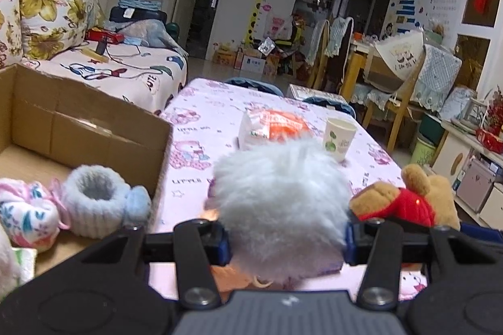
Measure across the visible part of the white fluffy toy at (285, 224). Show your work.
Actual size ≈ 5.8 cm
Edge pixels: (265, 143), (299, 278)
Apparent size = √((299 − 265)² + (278 − 143)²) = 139 px
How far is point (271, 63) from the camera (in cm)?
376.7
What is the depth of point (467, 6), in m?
1.767
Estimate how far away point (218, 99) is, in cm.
75.1
